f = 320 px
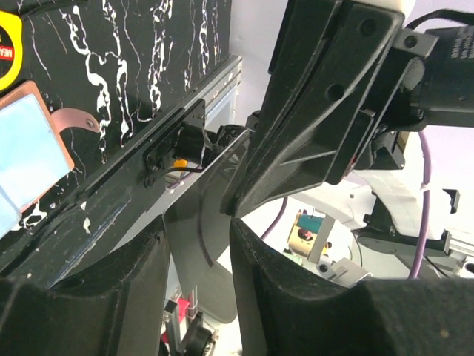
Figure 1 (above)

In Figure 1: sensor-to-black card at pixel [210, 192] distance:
15.7 centimetres
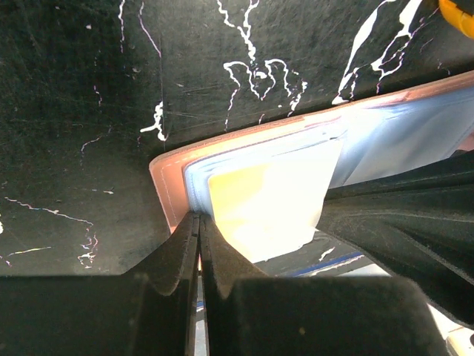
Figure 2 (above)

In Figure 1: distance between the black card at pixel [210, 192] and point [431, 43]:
13.3 centimetres
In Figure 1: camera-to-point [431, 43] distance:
17.0 centimetres
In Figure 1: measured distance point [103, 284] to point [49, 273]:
36.2 centimetres
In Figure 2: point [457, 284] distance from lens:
14.9 centimetres
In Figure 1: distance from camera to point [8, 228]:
26.6 centimetres
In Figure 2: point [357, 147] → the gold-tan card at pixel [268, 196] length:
4.2 centimetres
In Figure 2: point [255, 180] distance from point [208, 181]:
2.0 centimetres
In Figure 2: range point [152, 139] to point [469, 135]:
15.3 centimetres
